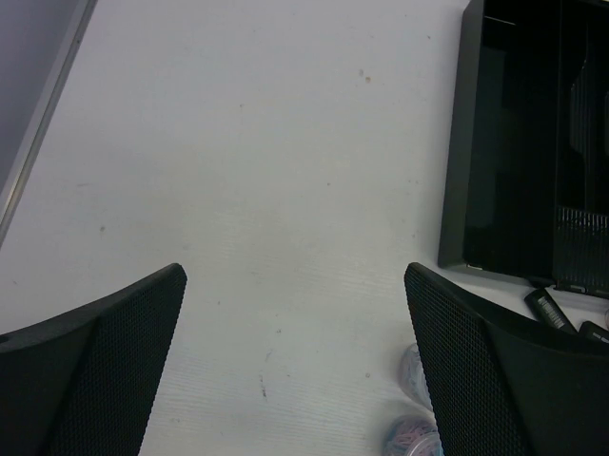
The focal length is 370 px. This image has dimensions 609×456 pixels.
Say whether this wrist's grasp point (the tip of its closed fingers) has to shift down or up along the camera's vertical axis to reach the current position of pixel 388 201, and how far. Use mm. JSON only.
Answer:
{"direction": "up", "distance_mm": 54}

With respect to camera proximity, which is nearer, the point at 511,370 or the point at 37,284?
the point at 511,370

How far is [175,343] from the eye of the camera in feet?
1.090

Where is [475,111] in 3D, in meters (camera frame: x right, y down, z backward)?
(0.161, -0.117, -0.360)

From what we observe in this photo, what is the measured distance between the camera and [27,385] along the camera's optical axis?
71 millimetres

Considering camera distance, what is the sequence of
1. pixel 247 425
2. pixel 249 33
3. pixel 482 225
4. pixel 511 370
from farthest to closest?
pixel 249 33
pixel 482 225
pixel 247 425
pixel 511 370

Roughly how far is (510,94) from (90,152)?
45.3cm

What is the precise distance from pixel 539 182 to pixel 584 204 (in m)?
0.066

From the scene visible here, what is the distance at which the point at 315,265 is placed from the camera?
0.360 meters

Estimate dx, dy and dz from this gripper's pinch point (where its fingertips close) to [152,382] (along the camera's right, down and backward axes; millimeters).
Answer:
(-45, 26, 25)

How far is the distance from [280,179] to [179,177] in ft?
0.325

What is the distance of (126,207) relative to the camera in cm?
35.3

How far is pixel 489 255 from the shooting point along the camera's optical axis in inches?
14.48

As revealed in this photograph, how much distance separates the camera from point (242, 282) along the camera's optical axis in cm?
34.9

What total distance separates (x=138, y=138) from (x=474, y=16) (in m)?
0.378

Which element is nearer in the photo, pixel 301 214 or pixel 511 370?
pixel 511 370

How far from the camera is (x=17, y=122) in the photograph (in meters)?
0.385

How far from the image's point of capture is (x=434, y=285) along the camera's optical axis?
119 mm

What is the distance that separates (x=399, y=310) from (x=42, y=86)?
1.486 feet

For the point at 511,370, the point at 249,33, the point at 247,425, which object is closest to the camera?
the point at 511,370

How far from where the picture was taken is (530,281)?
13.65 inches

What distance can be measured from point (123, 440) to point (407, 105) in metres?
0.395

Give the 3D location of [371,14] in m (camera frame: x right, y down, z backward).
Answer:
(0.071, -0.252, -0.428)

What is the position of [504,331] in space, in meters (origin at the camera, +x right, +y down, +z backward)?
(0.043, 0.022, -0.081)

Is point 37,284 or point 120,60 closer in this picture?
point 37,284

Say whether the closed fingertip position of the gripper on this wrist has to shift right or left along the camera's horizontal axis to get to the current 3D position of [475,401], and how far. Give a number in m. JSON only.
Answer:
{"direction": "right", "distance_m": 0.048}

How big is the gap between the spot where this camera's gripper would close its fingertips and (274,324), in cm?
20.8
